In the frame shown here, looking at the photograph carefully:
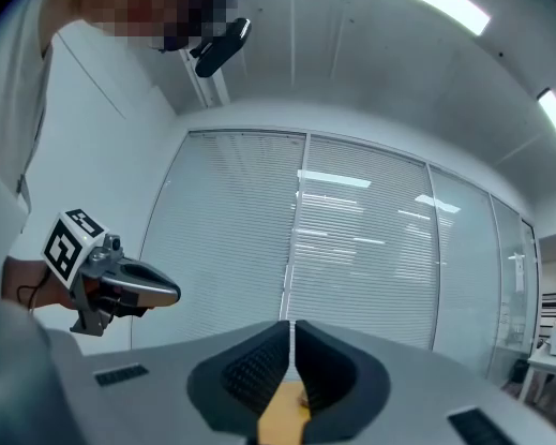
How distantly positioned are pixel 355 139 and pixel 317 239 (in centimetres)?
90.0

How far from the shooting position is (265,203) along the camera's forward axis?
1.057 m

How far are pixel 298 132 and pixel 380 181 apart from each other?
0.748 m

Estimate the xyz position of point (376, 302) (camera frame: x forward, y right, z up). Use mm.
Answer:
(803, 600, -482)

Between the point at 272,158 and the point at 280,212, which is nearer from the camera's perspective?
the point at 280,212

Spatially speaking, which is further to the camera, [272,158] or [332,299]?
[272,158]

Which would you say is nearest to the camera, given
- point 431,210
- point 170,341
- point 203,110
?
point 170,341

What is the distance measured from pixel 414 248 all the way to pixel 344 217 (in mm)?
558

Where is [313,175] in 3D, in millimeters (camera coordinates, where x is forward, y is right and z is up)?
(1109, 245, 335)

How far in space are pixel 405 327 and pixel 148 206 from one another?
2.043 meters

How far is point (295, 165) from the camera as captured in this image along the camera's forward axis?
1.144 meters

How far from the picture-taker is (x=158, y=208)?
110.4 centimetres

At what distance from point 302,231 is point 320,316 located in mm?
525

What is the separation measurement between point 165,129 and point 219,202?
1.106 meters

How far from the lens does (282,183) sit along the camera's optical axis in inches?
43.21

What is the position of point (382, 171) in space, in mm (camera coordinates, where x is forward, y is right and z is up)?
(1101, 808, 421)

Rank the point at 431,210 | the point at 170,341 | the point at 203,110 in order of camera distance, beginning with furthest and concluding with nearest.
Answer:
1. the point at 203,110
2. the point at 431,210
3. the point at 170,341

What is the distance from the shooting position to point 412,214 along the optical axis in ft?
3.176

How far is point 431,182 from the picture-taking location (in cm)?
103.5

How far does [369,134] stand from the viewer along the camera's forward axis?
47.68 inches

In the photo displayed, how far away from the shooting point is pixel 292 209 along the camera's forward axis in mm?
1030

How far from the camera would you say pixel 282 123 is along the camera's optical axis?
1.283 metres

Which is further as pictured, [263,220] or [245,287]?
[263,220]
